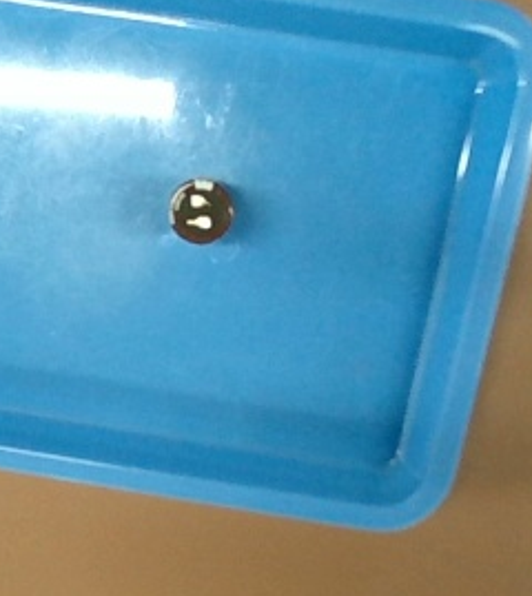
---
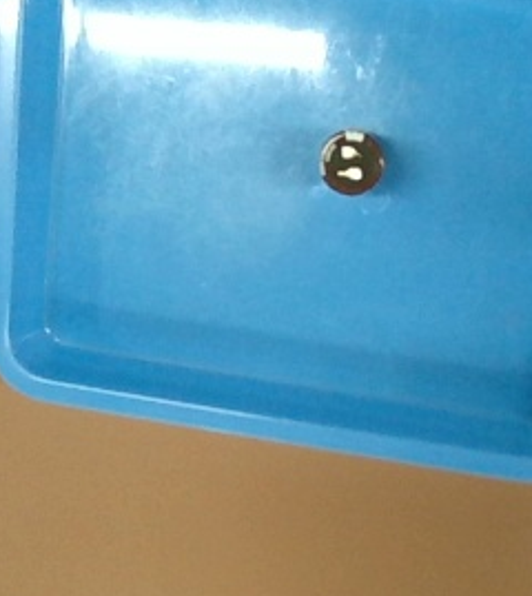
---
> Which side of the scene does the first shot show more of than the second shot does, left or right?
right
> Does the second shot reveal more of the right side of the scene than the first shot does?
no
